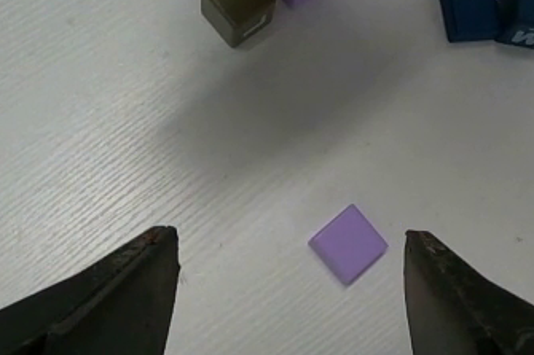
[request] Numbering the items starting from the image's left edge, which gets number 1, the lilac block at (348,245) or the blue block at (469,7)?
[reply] The lilac block.
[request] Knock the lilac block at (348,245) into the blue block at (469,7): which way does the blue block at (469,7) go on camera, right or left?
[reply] Right.
